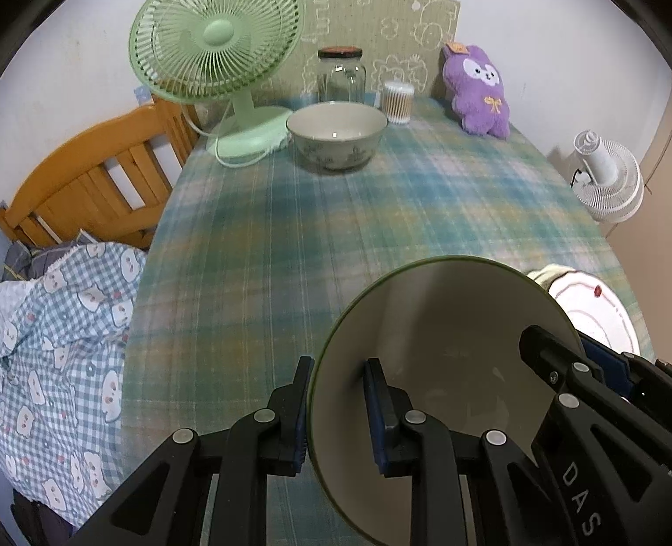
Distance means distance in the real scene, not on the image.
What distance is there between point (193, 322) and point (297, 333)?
10.3cm

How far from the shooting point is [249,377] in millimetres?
201

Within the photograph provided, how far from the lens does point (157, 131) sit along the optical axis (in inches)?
17.04

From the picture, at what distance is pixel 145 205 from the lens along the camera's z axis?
600 millimetres

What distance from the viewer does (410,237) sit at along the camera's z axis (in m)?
0.28

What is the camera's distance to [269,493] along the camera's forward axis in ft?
0.49

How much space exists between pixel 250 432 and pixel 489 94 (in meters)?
0.59

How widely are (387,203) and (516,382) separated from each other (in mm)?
240

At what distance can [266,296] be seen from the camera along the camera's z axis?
0.24 m

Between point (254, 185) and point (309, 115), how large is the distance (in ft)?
0.40

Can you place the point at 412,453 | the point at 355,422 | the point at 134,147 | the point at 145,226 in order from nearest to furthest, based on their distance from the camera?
the point at 412,453 < the point at 355,422 < the point at 134,147 < the point at 145,226

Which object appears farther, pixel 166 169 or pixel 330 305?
pixel 166 169

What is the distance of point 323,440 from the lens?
8.2 centimetres

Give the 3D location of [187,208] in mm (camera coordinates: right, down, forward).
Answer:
(-199, -91, 318)

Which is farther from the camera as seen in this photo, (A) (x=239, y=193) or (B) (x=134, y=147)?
(B) (x=134, y=147)

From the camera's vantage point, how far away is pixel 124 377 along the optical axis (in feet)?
0.64

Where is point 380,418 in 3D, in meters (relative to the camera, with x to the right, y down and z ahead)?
(0.014, 0.045, 0.075)
